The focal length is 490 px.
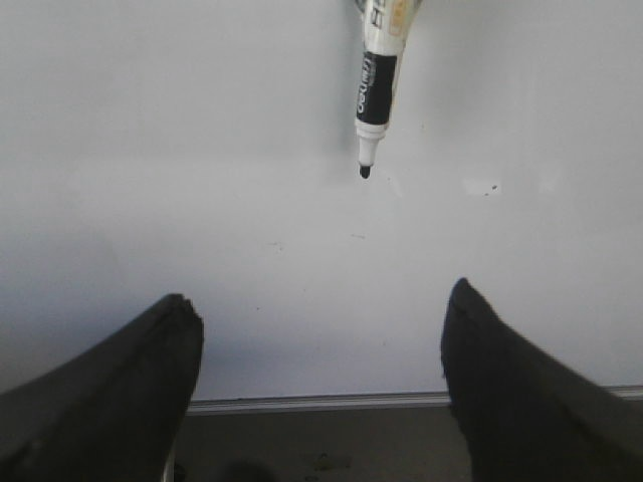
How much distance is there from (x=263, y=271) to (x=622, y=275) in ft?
0.69

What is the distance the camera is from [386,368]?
0.35 m

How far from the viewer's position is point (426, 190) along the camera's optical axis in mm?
254

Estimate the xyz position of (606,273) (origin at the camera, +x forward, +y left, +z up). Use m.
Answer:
(0.291, -0.166, -0.032)

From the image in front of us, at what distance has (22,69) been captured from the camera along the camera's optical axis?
0.699 feet

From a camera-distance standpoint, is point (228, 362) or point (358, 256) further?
point (228, 362)

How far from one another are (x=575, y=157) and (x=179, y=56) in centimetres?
19.1

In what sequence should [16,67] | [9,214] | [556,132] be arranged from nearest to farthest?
[16,67]
[556,132]
[9,214]

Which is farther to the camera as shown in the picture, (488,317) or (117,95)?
(117,95)

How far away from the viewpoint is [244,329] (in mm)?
319

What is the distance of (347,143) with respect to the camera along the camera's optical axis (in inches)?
9.31

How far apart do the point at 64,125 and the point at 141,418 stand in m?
0.18

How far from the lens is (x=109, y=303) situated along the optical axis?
302mm

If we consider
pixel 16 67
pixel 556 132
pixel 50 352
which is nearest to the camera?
pixel 16 67

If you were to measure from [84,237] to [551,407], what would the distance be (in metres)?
0.26

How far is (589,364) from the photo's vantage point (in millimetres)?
345

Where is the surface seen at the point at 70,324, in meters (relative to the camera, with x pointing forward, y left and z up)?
(0.314, 0.159, -0.067)

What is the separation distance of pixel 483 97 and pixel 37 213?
0.23 metres

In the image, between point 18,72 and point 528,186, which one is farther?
point 528,186

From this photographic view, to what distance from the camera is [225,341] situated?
326 millimetres

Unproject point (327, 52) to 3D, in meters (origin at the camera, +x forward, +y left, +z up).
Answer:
(0.210, -0.002, 0.070)

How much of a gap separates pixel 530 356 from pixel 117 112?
0.667 feet

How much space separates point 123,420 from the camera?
0.08 metres
